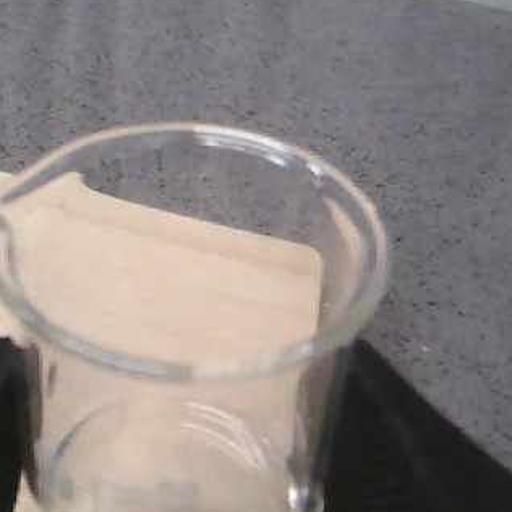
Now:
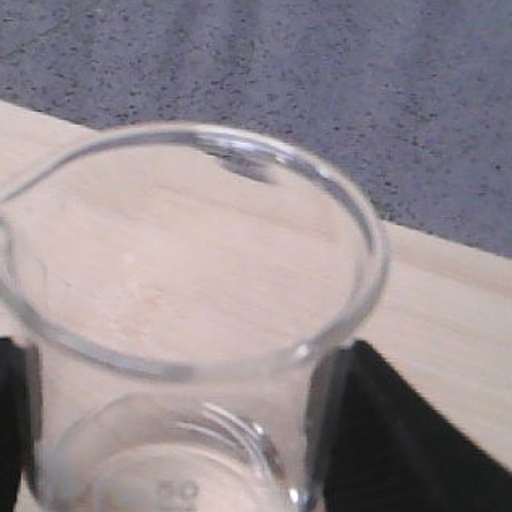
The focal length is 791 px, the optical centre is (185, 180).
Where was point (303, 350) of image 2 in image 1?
moved
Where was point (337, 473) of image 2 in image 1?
on the gripper
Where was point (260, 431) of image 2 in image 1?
moved
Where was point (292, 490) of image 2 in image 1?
moved
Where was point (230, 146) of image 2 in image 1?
moved
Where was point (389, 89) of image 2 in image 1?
[215, 91]
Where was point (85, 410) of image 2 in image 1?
moved
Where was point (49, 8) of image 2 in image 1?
out of view
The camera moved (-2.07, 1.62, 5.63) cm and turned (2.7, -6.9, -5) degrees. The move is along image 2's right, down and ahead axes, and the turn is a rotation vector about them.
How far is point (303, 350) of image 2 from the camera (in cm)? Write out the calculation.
Match in image 1: it moved, so can't triangulate
Estimated depth: about 11.5 cm
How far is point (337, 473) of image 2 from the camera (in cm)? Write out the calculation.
Match in image 1: it moves with the camera, so can't triangulate
Estimated depth: about 10.7 cm
